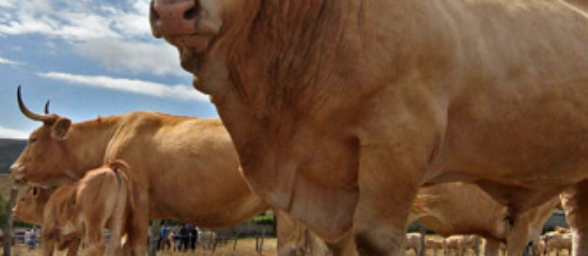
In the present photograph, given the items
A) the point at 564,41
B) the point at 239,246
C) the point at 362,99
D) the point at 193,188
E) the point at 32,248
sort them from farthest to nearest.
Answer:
1. the point at 239,246
2. the point at 32,248
3. the point at 193,188
4. the point at 564,41
5. the point at 362,99

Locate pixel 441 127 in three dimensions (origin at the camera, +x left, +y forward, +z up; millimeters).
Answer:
(-757, 4218, 10)

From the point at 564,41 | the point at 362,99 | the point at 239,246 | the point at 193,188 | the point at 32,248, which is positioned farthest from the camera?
the point at 239,246

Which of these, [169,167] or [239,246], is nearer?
[169,167]

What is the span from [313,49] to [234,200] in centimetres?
645

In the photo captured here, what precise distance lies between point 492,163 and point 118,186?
6.06m

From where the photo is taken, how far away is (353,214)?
4335 mm

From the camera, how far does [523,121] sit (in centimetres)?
478

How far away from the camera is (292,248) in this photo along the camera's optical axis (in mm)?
10278

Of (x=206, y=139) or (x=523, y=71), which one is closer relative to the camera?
(x=523, y=71)

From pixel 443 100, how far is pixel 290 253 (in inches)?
245

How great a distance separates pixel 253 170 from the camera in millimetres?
4559

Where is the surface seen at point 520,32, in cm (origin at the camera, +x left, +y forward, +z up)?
(-138, 501, 60)

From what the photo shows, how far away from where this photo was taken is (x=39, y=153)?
12009mm

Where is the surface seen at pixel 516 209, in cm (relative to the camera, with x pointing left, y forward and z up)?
(-162, 610, -59)

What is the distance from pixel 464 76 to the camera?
4.54 m

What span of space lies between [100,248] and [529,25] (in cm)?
624

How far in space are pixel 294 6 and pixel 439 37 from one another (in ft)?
2.69

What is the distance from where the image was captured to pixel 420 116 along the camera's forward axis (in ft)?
13.5

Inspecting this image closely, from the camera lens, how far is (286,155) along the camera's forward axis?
445cm

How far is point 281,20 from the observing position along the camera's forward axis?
4.41 meters

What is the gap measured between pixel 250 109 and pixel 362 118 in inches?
26.7

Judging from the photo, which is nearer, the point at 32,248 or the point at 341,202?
the point at 341,202
